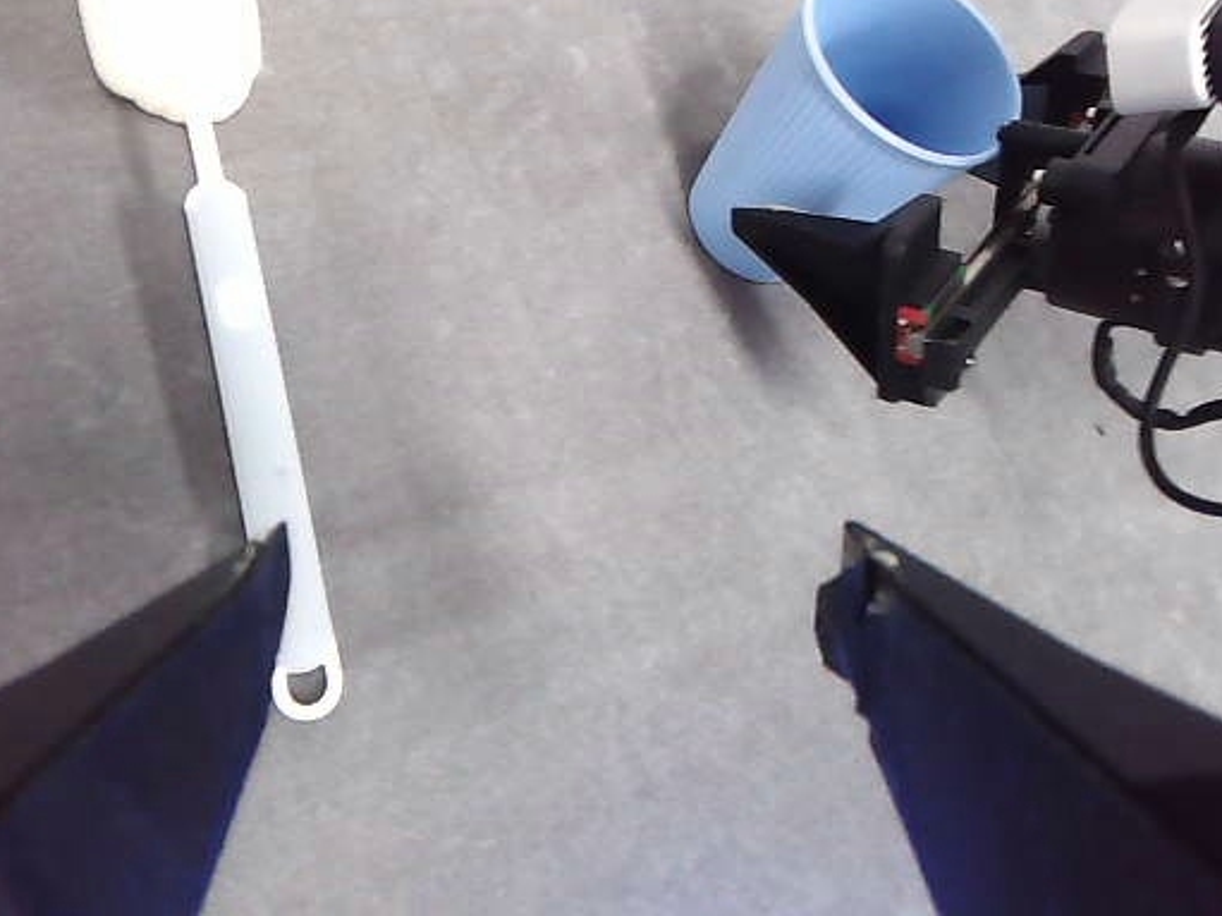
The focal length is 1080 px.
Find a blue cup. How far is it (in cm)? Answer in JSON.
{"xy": [831, 130], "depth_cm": 35.1}
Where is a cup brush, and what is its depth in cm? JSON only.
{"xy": [249, 388], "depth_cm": 32.8}
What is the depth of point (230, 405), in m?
0.328
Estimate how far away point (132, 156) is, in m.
0.369
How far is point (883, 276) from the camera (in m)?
0.342
